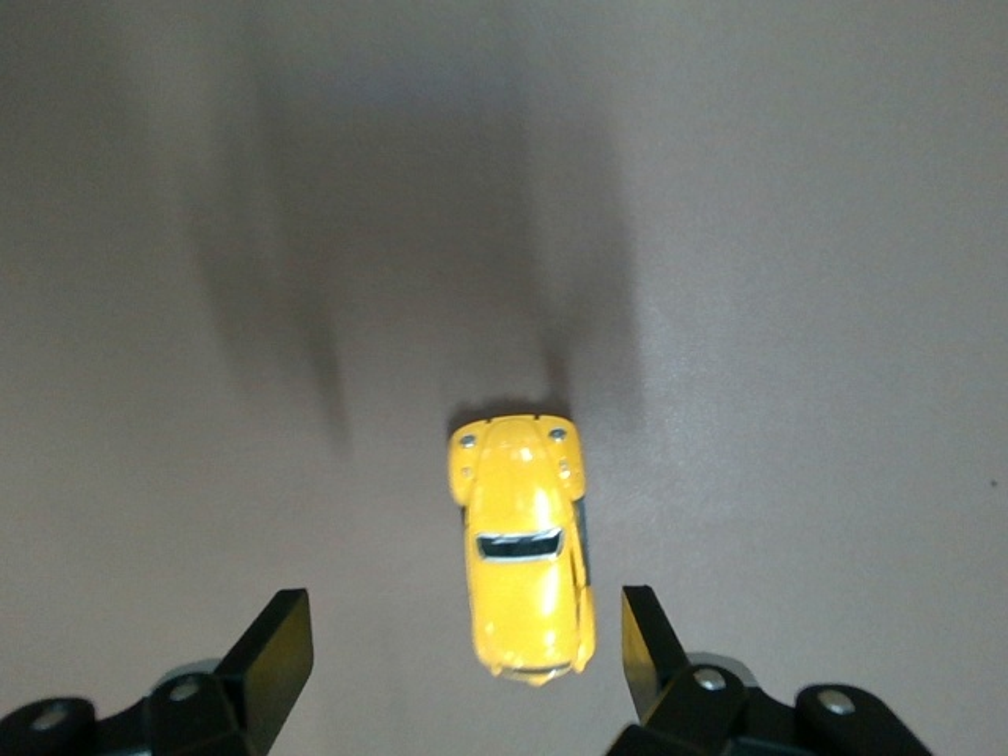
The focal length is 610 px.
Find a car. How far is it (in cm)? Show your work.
Position in the image: (525, 544)
Edge pixels: (508, 416), (546, 683)
Apparent span = sqrt((546 - 508)^2 + (683 - 416)^2) = 270 px
Physical span: about 8.7 cm
Depth = focal length * physical span / apparent span = 610 * 8.7 / 270 = 19.7 cm
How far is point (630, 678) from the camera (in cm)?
14.0
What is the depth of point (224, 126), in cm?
19.1
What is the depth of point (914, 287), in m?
0.191
